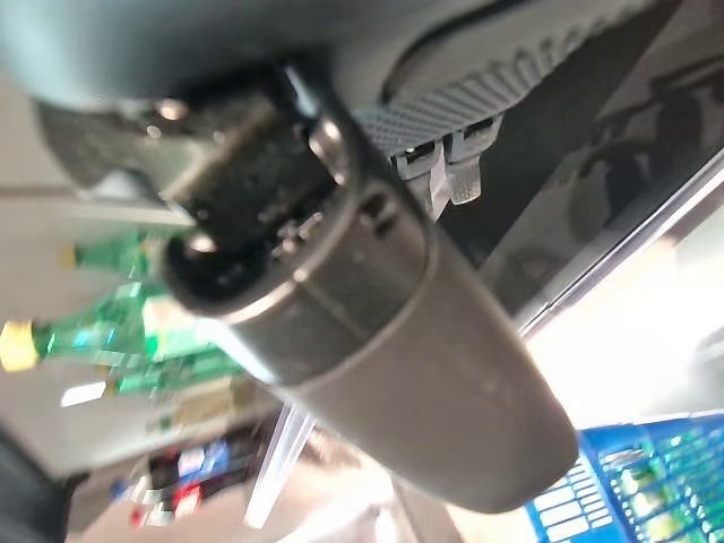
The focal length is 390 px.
Point (522, 257) has a depth from the camera of 71.3 cm.
